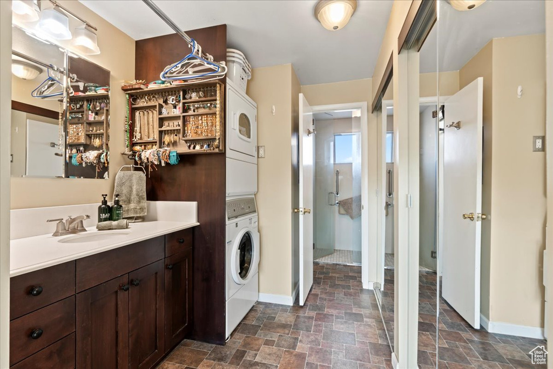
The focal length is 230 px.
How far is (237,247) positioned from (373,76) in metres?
2.49

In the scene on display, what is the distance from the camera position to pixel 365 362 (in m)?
1.64

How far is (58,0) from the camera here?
1.57m

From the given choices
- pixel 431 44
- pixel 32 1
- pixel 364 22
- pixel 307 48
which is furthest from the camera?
pixel 307 48

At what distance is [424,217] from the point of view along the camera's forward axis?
4.16 feet

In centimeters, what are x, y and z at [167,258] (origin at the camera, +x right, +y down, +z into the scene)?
(-77, 52, 161)

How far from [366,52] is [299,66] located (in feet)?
2.32

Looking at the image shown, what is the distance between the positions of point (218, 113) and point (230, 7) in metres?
0.79

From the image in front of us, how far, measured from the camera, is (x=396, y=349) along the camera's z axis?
5.13ft

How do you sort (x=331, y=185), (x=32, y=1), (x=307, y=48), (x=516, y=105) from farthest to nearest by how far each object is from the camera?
1. (x=331, y=185)
2. (x=307, y=48)
3. (x=32, y=1)
4. (x=516, y=105)

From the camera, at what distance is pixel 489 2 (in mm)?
739

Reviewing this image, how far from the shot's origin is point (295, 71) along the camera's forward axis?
2.70 metres

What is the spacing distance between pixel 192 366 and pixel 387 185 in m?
2.31

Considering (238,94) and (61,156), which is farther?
(238,94)

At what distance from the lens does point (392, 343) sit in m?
1.74

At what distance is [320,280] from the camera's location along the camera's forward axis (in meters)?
3.14

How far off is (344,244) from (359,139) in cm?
188

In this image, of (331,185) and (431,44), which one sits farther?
(331,185)

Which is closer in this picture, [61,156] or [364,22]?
[61,156]

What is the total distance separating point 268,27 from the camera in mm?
1946

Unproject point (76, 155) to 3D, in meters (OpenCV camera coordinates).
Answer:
(-1.44, -0.21, 1.64)

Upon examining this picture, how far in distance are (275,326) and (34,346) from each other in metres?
1.66

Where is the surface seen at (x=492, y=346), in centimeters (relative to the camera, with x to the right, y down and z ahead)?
(70, 52, 74)
